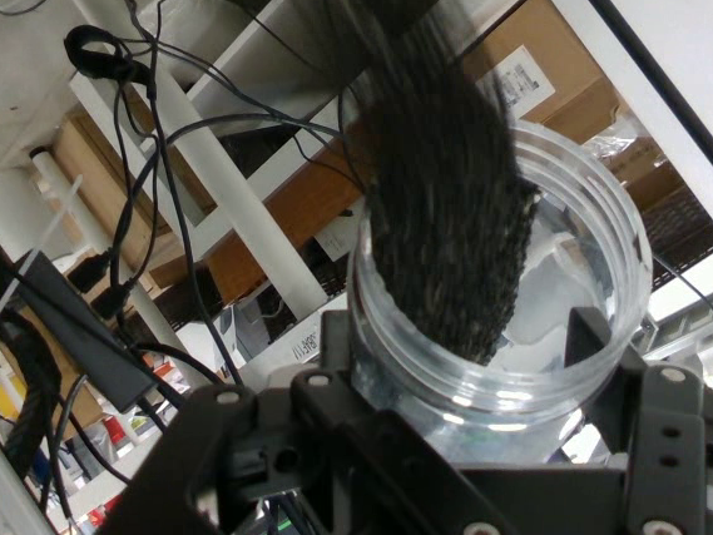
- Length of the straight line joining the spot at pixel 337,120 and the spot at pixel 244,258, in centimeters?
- Looks like 31.9 cm.
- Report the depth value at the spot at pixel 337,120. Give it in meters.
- 1.225 m, roughly.
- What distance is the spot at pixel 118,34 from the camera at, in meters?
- It's roughly 0.735 m from the lens.
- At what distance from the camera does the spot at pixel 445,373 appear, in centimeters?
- 15.4 cm from the camera.
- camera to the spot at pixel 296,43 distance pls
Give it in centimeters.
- The spot at pixel 296,43 sits about 137.0 cm away.
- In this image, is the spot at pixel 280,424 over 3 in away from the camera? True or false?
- true
